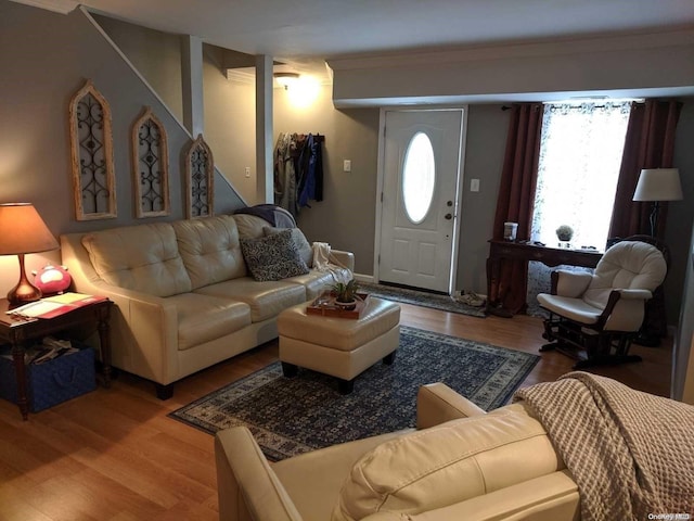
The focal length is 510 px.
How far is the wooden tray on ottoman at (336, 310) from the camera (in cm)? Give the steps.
Endpoints: (306, 306), (366, 306)
True span ≈ 37.4 cm
Span in the image = 366 - 306 = 60 px
Distance from the camera = focal length · true span / span in the image = 510 · 37.4 / 60 = 317.9 cm
